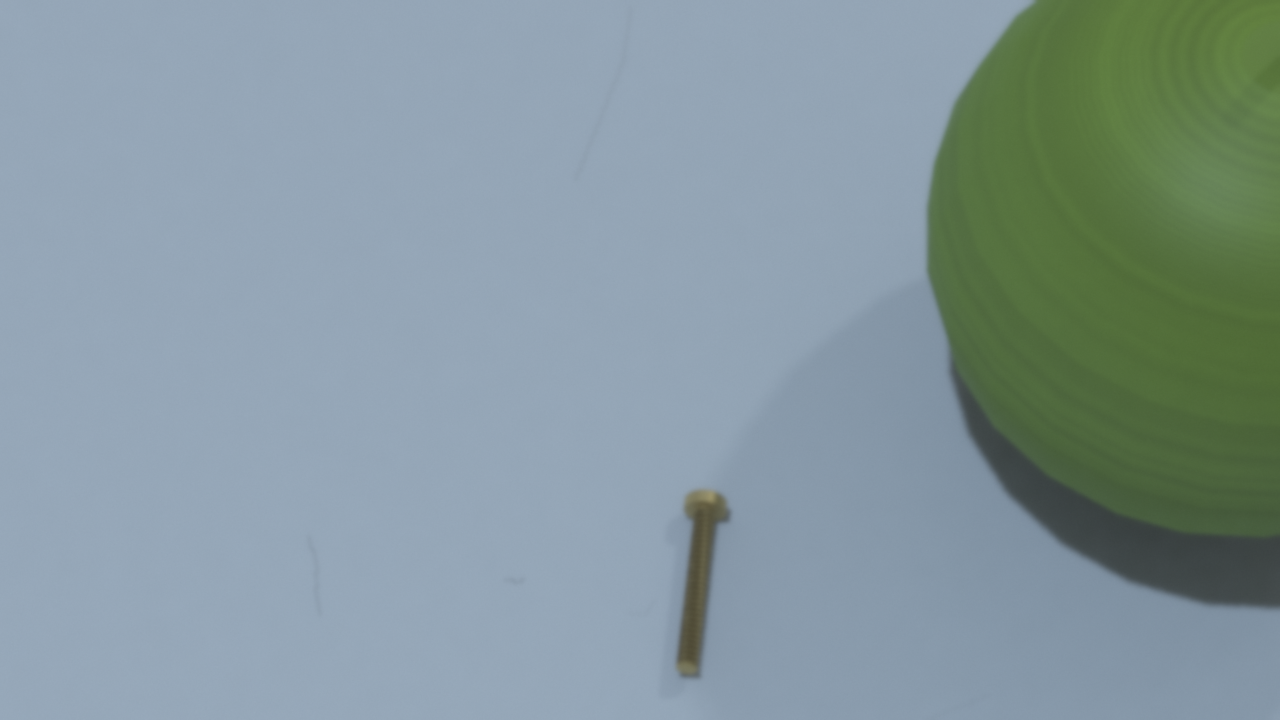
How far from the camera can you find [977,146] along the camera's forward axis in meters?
0.322

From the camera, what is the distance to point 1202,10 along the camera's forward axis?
1.023ft

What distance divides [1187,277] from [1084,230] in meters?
0.013

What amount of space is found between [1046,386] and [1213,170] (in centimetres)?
3.3

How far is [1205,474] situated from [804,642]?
6.0cm

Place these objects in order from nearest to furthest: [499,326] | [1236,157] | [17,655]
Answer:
[1236,157] < [17,655] < [499,326]

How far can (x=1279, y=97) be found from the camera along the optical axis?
0.996 ft

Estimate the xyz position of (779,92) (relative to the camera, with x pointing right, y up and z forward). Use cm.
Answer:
(2.0, 3.9, 39.2)

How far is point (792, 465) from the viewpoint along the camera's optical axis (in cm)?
36.0

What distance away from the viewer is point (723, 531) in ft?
1.162

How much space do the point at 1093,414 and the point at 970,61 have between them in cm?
9.6

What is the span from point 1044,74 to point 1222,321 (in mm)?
38

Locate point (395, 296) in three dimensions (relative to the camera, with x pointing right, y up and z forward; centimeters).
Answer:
(-3.4, 0.9, 37.4)

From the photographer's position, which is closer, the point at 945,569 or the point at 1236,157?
the point at 1236,157

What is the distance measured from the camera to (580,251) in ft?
1.239

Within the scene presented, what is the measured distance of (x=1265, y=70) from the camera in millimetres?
306

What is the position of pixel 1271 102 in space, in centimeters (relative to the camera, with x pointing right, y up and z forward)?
(7.2, 2.9, 30.3)

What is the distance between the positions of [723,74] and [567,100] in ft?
0.077

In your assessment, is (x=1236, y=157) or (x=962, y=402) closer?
(x=1236, y=157)

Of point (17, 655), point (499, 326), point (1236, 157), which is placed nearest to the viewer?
point (1236, 157)

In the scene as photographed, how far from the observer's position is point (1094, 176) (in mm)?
307

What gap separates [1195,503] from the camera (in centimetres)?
31.9
